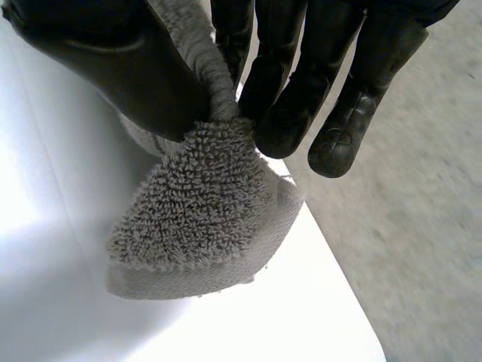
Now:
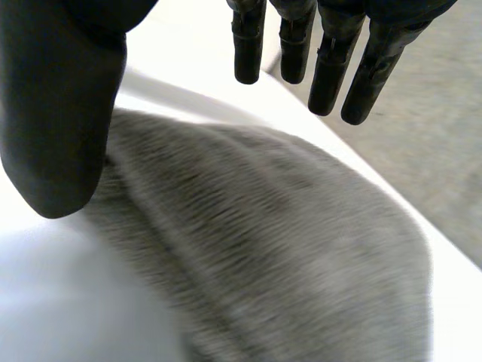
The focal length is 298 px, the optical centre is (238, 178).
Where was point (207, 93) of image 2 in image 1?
out of view
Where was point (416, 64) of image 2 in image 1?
out of view
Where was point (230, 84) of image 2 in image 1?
out of view
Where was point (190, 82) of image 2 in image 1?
out of view
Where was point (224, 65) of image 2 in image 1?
out of view
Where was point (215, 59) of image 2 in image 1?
out of view
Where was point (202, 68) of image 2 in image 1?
out of view
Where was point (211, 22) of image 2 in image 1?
out of view
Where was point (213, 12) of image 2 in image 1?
out of view
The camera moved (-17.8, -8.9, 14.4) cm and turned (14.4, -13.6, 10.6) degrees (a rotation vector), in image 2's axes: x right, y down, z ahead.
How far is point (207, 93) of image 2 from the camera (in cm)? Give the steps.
Match in image 1: out of view, so can't triangulate
Depth ~ 57.9 cm
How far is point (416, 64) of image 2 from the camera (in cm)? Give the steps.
Match in image 1: out of view, so can't triangulate
Depth ~ 63.2 cm
